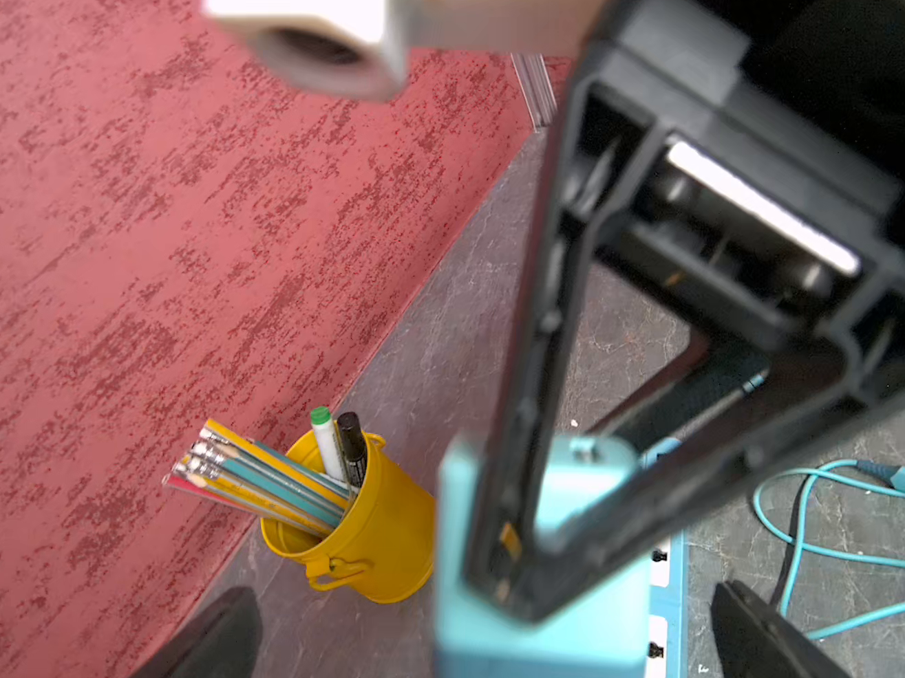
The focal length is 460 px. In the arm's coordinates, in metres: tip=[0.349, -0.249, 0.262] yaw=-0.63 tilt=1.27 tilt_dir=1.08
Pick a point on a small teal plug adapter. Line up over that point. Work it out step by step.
Small teal plug adapter: at (535, 663)
Where the gripper would land: (484, 605)
Offset right in the picture ≈ 0.012 m
Offset up in the picture ≈ -0.011 m
Picture right, in the arm's axes = (cos(yaw), sin(yaw)) = (cos(-0.63), sin(-0.63)) = (0.808, -0.589)
Picture up, in the arm's axes = (-sin(yaw), cos(yaw)) = (0.589, 0.808)
Move = offset right * picture right + offset up * picture up = 0.012 * (0.808, -0.589) + (-0.011) * (0.589, 0.808) = (0.003, -0.016) m
New position = tip + move = (0.349, -0.249) + (0.003, -0.016) = (0.352, -0.265) m
Distance to move = sqrt(0.003^2 + (-0.016)^2) = 0.016 m
Lined up to begin with (within 0.02 m)? 0.016 < 0.02, so yes
